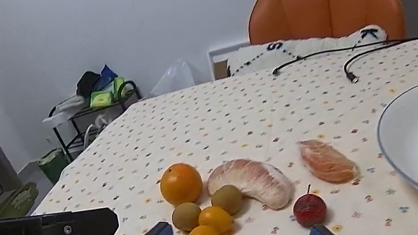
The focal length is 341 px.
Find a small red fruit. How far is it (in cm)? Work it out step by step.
Position in the image: (310, 209)
Endpoints: (296, 220), (324, 201)
Span in pixels = sqrt((324 - 296)^2 + (220 - 201)^2) = 34 px
True span: about 2.5 cm
Distance from the camera = focal length * true span / span in pixels = 341 * 2.5 / 34 = 25.1 cm
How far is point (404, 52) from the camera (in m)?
0.496
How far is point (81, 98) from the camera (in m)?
1.917
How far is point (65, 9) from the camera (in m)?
1.790
